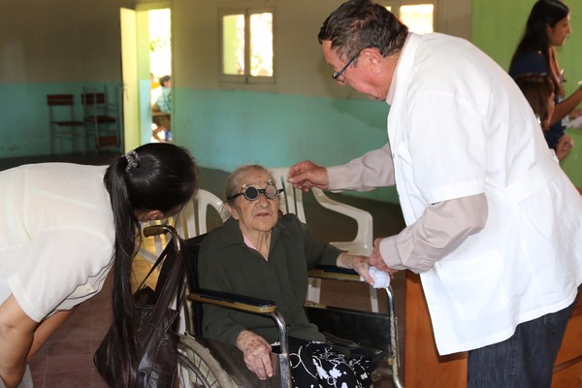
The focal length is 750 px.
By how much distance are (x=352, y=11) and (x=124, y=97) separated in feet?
28.8

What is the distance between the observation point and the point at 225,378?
7.01 ft

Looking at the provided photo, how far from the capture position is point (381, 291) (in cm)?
457

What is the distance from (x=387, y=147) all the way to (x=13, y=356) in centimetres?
130

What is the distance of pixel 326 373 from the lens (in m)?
2.30

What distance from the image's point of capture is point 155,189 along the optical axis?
5.70ft

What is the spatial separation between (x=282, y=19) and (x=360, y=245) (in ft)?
16.4

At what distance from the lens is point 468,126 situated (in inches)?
63.9

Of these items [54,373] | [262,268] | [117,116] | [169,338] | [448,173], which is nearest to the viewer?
[448,173]

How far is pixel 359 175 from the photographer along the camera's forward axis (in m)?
2.42

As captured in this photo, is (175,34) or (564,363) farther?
(175,34)

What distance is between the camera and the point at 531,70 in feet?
12.4

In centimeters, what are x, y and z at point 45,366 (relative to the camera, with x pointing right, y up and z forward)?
(-114, -80, 348)

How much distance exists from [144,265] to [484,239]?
379cm

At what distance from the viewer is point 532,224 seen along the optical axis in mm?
1751

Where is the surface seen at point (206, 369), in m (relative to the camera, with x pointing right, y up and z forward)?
(-0.25, -0.52, 2.21)

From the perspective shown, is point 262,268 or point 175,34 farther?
point 175,34

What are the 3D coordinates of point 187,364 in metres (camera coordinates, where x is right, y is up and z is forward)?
(-0.31, -0.52, 2.27)

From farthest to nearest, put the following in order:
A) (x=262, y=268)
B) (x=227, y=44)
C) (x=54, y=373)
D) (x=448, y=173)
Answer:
(x=227, y=44) > (x=54, y=373) > (x=262, y=268) > (x=448, y=173)

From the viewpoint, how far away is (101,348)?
218cm

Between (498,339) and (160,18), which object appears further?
(160,18)

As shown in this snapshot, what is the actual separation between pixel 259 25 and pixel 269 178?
21.0ft

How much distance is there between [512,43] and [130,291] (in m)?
5.41
